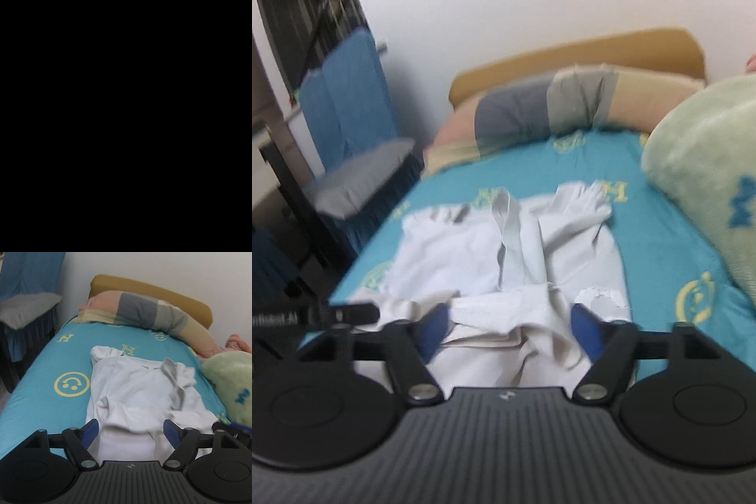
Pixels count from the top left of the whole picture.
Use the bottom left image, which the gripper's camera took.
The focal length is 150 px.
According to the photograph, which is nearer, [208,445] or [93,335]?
[208,445]

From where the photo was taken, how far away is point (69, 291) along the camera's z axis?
2.876ft

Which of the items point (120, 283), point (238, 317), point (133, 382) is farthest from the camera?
point (238, 317)

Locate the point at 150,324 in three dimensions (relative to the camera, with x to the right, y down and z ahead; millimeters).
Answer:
(102, -223, 574)

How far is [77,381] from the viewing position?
30.0 cm

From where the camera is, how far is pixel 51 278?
0.632 meters

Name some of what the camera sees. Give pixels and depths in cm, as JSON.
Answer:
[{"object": "white shirt", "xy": [136, 391], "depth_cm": 26.2}, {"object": "turquoise bed sheet", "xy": [52, 360], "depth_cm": 33.3}, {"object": "striped pillow", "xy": [149, 310], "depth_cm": 55.9}, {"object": "mustard headboard", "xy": [169, 296], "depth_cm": 78.9}, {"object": "green plush blanket", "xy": [246, 387], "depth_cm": 29.9}]

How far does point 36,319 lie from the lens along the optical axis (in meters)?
0.641

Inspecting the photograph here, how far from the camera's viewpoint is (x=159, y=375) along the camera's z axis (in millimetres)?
305

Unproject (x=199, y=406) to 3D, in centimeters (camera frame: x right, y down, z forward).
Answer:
(17.0, 6.4, 30.3)

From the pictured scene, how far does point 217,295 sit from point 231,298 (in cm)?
14.0

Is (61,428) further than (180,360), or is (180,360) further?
(180,360)

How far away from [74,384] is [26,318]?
1.610 feet

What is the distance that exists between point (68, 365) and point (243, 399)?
47.2 cm

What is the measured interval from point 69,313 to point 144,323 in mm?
722

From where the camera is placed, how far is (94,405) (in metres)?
0.232

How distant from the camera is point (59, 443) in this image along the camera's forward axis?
8.5 centimetres

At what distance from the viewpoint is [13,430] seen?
18.4 centimetres
